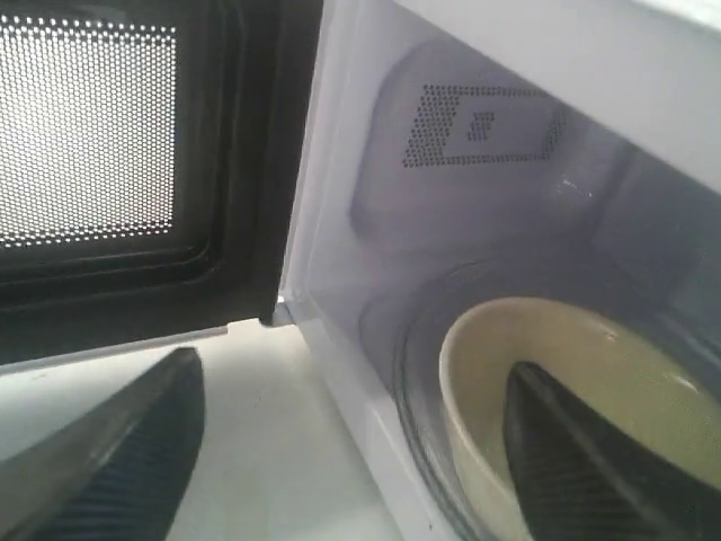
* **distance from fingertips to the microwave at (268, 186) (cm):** 18
